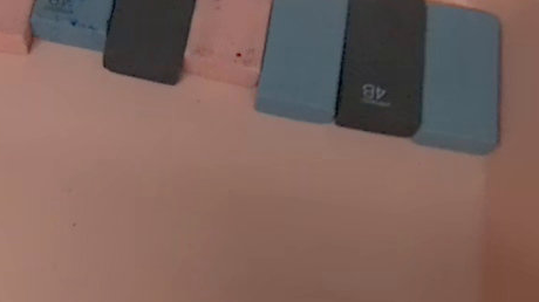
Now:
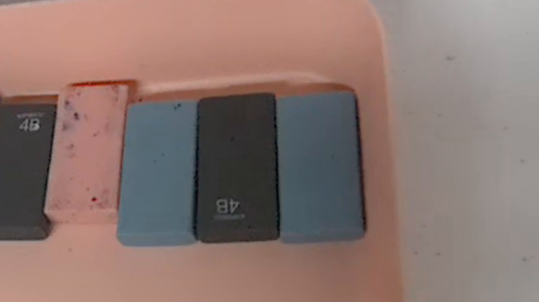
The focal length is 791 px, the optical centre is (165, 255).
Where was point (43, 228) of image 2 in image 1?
[176, 73]
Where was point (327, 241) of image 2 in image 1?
[456, 150]
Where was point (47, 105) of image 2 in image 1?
out of view
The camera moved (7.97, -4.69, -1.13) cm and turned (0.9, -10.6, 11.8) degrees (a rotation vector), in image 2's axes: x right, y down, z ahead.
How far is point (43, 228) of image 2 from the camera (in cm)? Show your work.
Same point in image 1: (176, 73)
Lens distortion: small, but non-square pixels can throw off triangulation
Depth by eye ≈ 25.7 cm
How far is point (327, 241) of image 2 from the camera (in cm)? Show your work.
Same point in image 1: (456, 150)
Lens distortion: small, but non-square pixels can throw off triangulation
Depth by eye ≈ 24.6 cm
